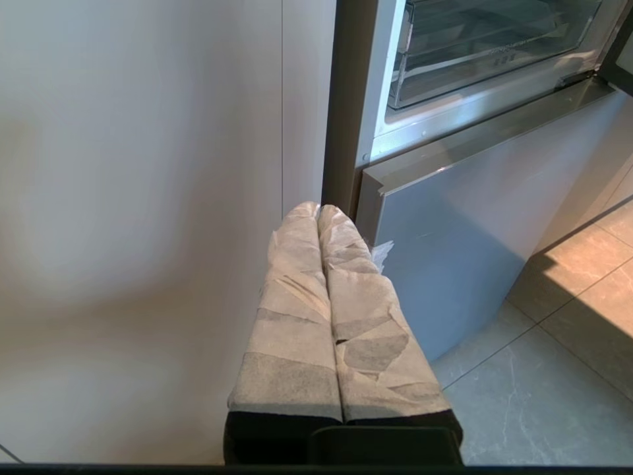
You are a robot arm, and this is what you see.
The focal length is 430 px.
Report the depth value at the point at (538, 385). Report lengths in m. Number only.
1.266
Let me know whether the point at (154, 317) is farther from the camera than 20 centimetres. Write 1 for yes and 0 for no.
1
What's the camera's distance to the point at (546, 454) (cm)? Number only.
112.9
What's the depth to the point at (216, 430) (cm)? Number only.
91.6
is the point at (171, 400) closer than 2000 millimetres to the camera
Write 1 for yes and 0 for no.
1
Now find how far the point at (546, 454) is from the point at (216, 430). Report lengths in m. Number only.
0.838
